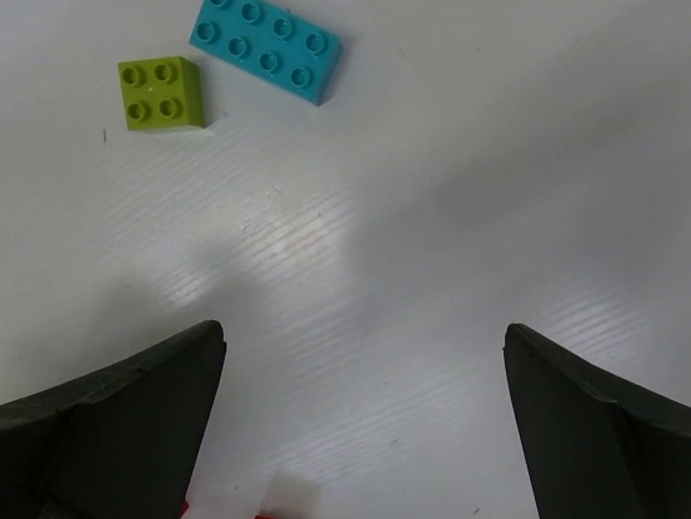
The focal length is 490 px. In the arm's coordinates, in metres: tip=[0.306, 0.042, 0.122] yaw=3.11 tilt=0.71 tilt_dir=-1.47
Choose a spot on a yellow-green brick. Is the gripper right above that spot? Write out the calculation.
Yellow-green brick: pixel (160, 88)
Spot straight below the gripper: (395, 274)
Offset right in the picture ≈ -0.110 m
Offset up in the picture ≈ 0.091 m
Picture right, in the arm's axes = (cos(yaw), sin(yaw)) = (cos(3.11), sin(3.11)) = (-1.000, 0.032)
Picture up, in the arm's axes = (-sin(yaw), cos(yaw)) = (-0.032, -1.000)
Move = offset right × picture right + offset up × picture up = -0.110 × (-1.000, 0.032) + 0.091 × (-0.032, -1.000) = (0.107, -0.095) m
Goal = tip + move = (0.306, 0.042) + (0.107, -0.095) = (0.413, -0.053) m
Distance to move = √(0.107² + (-0.095)²) = 0.143 m
Lined up (within 0.02 m)? 0.143 ≥ 0.02, so no
